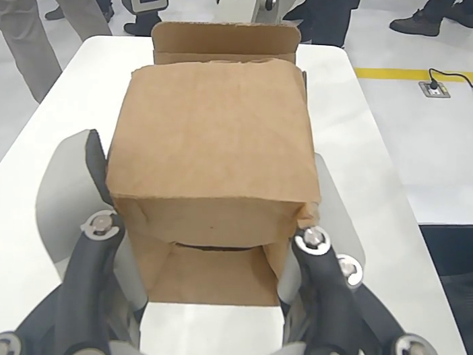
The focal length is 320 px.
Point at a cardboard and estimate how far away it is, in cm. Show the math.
Pixel: (212, 180)
Edge pixels: (108, 161), (315, 166)
Apparent size = √((315 - 108)² + (166 - 161)²) = 207 px
Real size ≈ 6.6 cm
Distance from the camera = focal length × real size / apparent size = 320 × 6.6 / 207 = 10.2 cm
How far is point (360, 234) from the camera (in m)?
0.404
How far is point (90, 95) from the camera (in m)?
0.595
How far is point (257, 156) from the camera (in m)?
0.102
